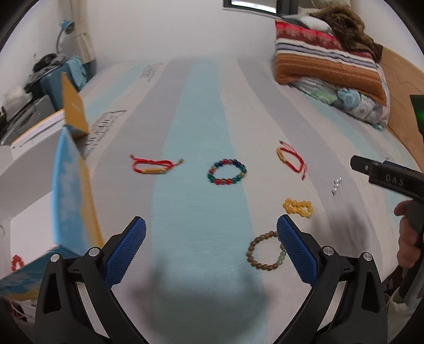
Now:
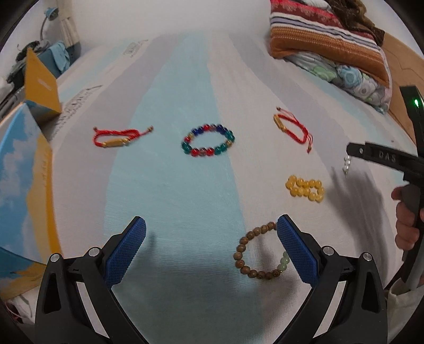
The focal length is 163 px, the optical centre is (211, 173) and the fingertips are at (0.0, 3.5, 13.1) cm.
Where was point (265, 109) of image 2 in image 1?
[270, 142]
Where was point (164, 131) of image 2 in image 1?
[193, 163]
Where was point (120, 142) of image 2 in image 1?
[158, 170]
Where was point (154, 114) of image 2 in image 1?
[182, 147]
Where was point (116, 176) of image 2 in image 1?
[158, 197]
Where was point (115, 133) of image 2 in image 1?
[151, 162]
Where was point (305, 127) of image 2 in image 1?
[301, 158]
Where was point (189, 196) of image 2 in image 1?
[215, 213]
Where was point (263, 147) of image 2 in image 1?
[268, 176]
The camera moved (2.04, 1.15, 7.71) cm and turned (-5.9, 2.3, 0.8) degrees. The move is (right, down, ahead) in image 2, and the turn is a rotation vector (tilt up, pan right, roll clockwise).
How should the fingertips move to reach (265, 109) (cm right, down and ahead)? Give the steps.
In image 1: (270, 142)
Lens distortion: too large to triangulate
Estimated depth: about 28.3 cm
Right of the camera: about 10.5 cm
Down from the camera: about -12.5 cm
Offset = (right, down, depth) - fingertips = (10.5, -12.5, 28.3) - (0.0, 3.5, 13.1) = (10.5, -16.0, 15.2) cm
Would closing now pinch that exact spot? no
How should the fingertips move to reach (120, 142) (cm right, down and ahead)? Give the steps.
In image 1: (158, 170)
Lens distortion: too large to triangulate
Estimated depth: about 20.1 cm
Right of the camera: about -12.8 cm
Down from the camera: about -4.4 cm
Offset = (right, down, depth) - fingertips = (-12.8, -4.4, 20.1) - (0.0, 3.5, 13.1) = (-12.8, -7.9, 7.0) cm
Would closing now pinch that exact spot? no
